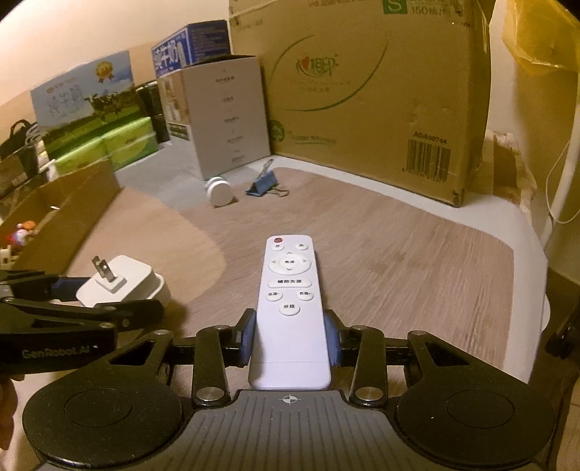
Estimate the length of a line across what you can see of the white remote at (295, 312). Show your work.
Physical span: about 3.4 cm
Endpoints: (257, 312), (322, 312)
Apparent span = 322 - 257 = 65 px
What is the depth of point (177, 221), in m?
0.308
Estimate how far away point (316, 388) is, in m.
0.101
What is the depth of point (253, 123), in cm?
40.0
